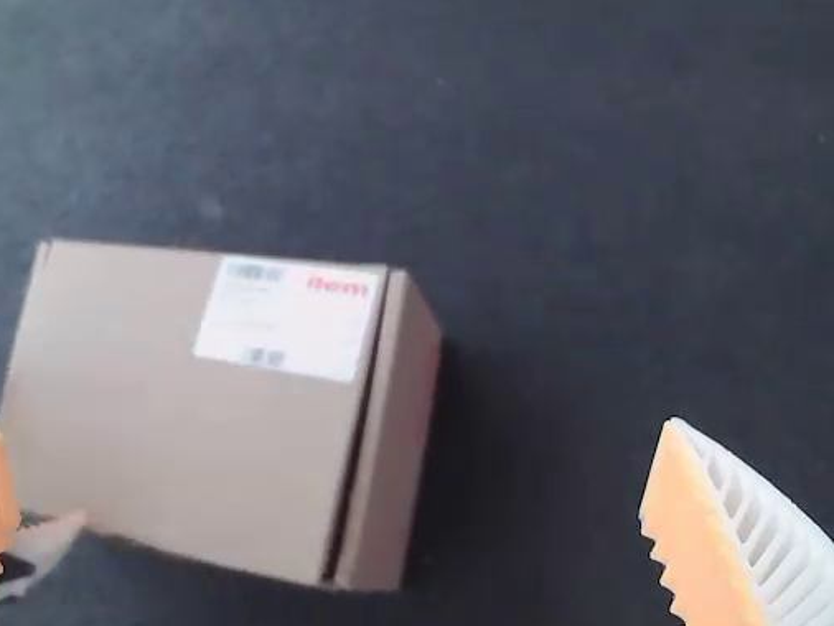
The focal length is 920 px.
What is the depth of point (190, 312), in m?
0.374
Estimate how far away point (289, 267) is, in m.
0.366
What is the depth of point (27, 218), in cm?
53.5
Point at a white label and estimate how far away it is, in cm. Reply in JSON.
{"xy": [284, 315], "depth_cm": 36.0}
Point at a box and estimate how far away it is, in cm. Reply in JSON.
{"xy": [215, 404], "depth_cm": 35.8}
